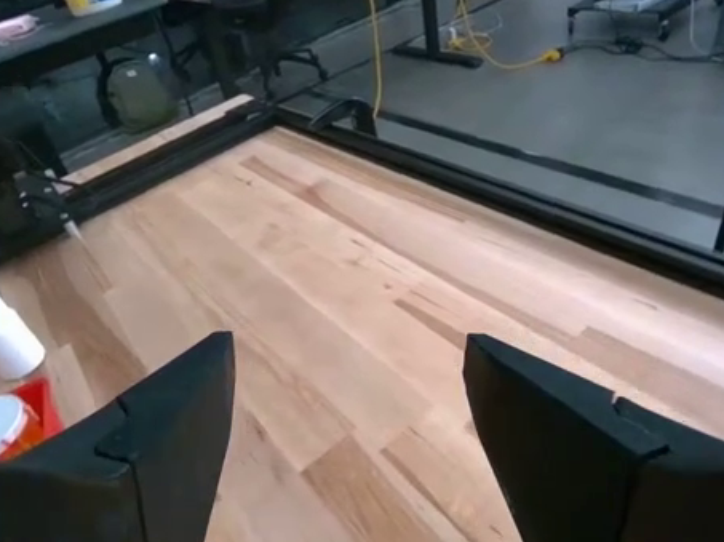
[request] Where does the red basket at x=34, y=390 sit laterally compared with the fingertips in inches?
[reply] 7.5 to the left
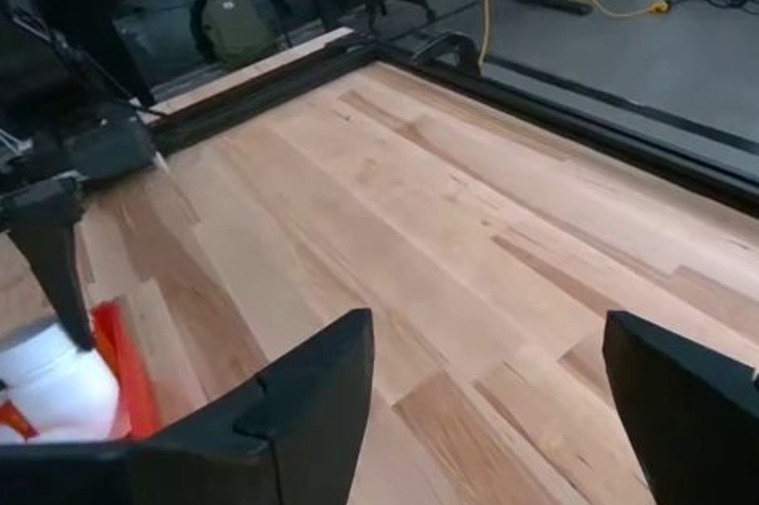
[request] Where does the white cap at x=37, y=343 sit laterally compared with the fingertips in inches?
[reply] 8.1 to the left
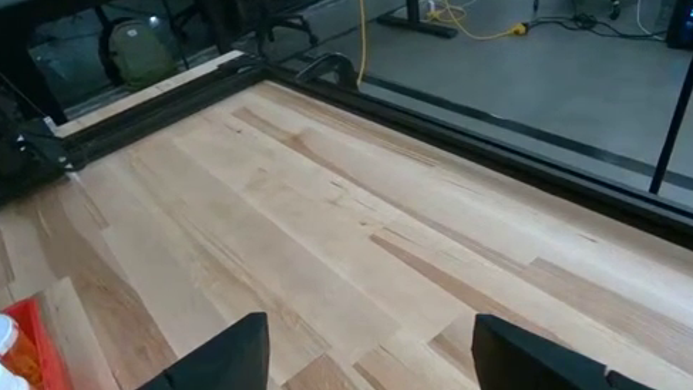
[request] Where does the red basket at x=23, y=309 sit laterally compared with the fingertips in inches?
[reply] 9.1 to the left
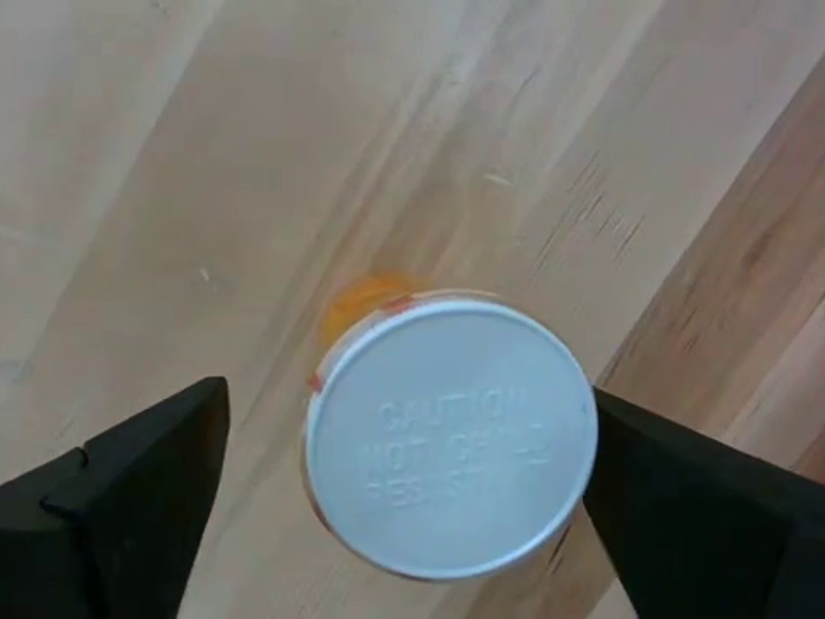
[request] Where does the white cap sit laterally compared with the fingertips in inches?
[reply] 0.2 to the right
